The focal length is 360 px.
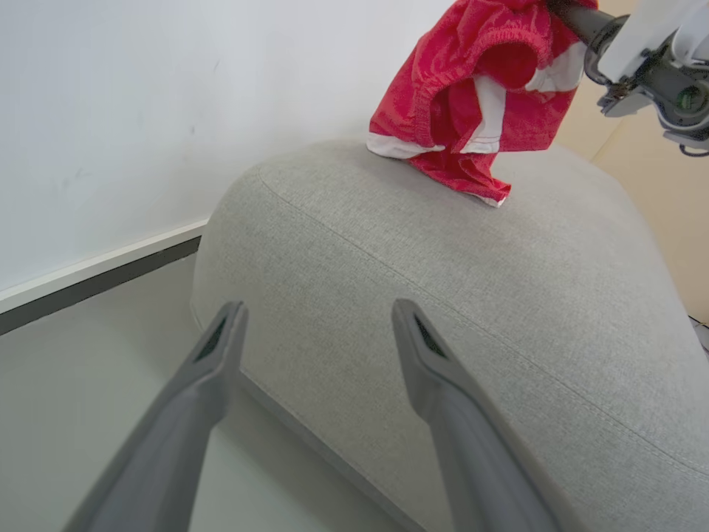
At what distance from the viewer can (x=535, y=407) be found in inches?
11.62

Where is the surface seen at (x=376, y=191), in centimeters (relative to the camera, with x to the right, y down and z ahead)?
(2.2, -7.8, 38.3)

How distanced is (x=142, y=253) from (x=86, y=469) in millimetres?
344

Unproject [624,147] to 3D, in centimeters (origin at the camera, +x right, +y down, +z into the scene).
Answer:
(77.4, -34.1, 112.0)

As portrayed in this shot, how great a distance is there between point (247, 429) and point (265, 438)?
0.03 meters

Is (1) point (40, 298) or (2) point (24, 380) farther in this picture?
(1) point (40, 298)

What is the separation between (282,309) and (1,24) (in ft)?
1.23

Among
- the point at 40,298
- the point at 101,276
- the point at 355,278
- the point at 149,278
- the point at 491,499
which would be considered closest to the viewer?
the point at 491,499

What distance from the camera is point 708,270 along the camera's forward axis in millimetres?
1155

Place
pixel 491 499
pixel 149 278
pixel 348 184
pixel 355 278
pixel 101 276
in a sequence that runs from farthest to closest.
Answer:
pixel 149 278
pixel 101 276
pixel 348 184
pixel 355 278
pixel 491 499

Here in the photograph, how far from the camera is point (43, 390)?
408 millimetres

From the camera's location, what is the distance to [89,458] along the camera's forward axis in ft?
1.23

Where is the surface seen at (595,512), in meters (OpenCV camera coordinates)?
(0.190, 0.194, 0.289)

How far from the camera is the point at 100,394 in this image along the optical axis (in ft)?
1.43

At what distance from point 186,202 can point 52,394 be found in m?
0.37

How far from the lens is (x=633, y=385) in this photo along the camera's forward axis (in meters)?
0.30

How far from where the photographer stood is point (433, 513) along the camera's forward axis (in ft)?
1.17

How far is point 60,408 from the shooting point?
1.314 feet

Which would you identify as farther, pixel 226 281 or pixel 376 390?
pixel 226 281

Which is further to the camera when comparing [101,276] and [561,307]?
[101,276]

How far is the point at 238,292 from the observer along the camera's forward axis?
15.03 inches

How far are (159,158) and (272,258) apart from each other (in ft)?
1.04

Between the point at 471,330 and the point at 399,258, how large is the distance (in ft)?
0.28
